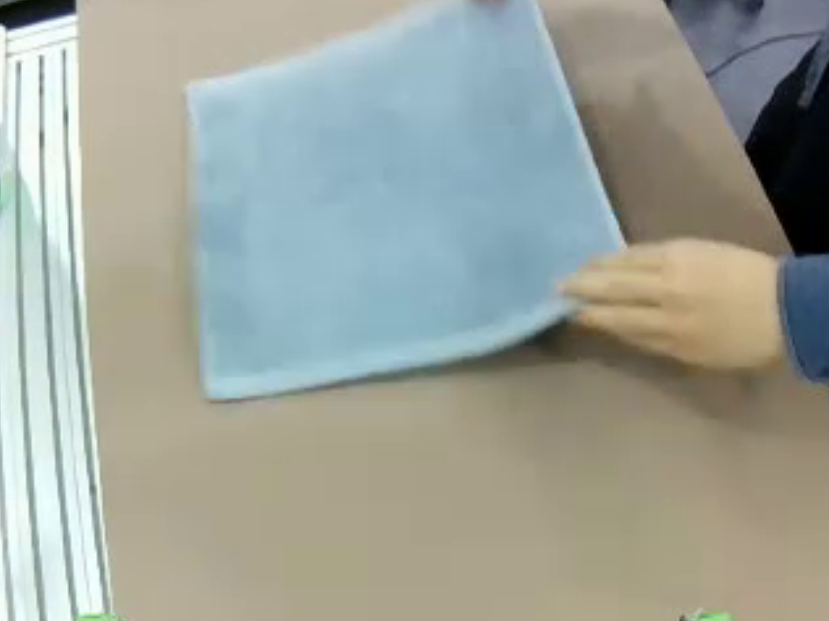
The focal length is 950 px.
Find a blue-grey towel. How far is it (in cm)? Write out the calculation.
Pixel: (400, 195)
Edge pixels: (196, 265), (582, 137)
Size in the image = sqrt((582 - 196)^2 + (265 - 137)^2) = 407 px
Real size ≈ 34.4 cm
Depth = focal length * real size / size in the image = 950 * 34.4 / 407 = 80.3 cm
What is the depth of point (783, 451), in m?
0.690
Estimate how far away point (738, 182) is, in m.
0.799
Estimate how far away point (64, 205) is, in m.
0.983
